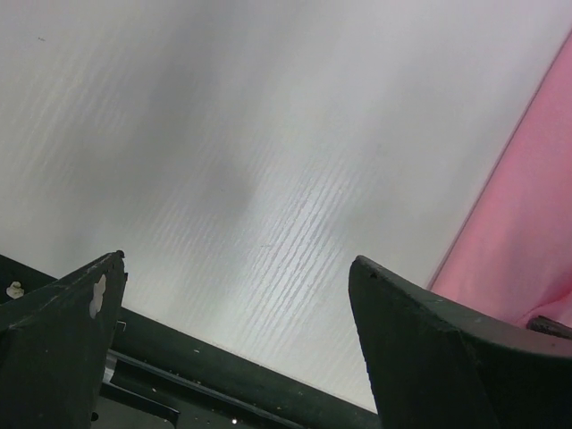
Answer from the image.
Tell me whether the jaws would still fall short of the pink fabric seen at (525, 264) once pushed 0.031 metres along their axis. yes
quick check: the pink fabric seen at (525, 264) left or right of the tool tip right
